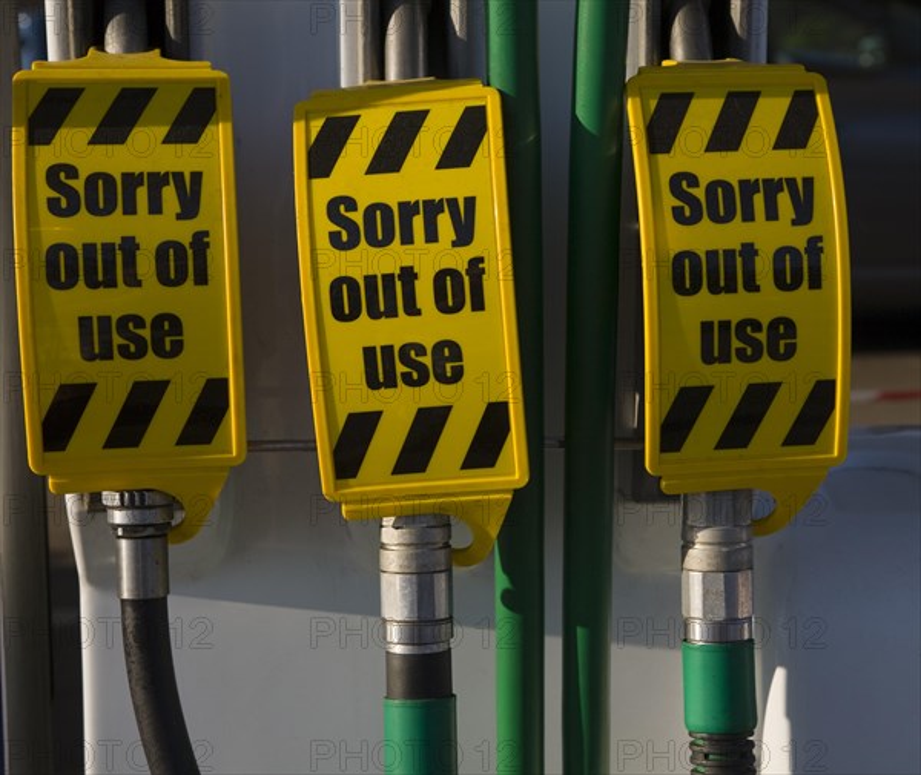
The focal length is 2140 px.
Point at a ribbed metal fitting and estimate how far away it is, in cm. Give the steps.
Pixel: (717, 567)
Edge pixels: (717, 493), (717, 642)
Apparent size = 642 - 493 = 149 px
Actual size ≈ 8.1 cm
Distance = focal length * actual size / apparent size = 2140 * 8.1 / 149 = 116.3 cm
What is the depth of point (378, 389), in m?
1.12
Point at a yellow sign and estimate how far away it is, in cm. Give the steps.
Pixel: (129, 278)
Edge pixels: (111, 57), (180, 536)
Apparent size = sqrt((180 - 111)^2 + (536 - 57)^2) = 484 px
Actual size ≈ 25.6 cm
Distance = focal length * actual size / apparent size = 2140 * 25.6 / 484 = 113.2 cm
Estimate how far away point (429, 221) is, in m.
1.12
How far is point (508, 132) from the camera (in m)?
1.15
